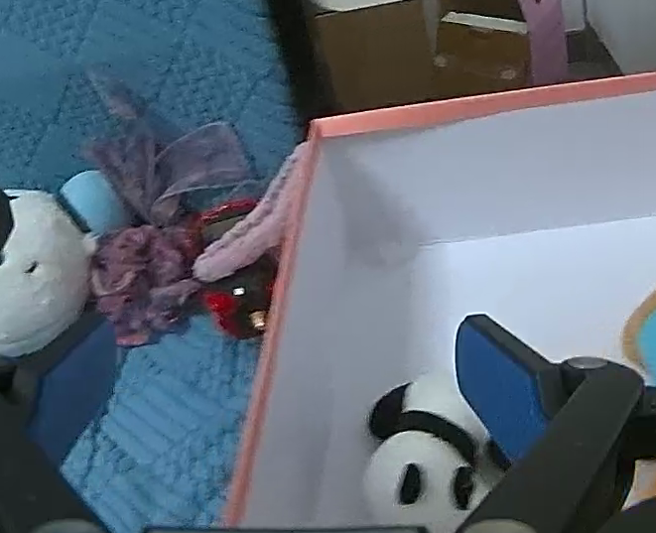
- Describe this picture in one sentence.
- A gripper with blue pads is positioned over a pink-rimmed white box holding a panda plush, beside a bed-like quilted surface with another plush toy, a purple scrunchie and other small items.
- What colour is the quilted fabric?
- Blue
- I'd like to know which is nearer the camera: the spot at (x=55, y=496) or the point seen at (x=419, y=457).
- Of the spot at (x=55, y=496) and the point seen at (x=419, y=457), the shallower in depth is the spot at (x=55, y=496).
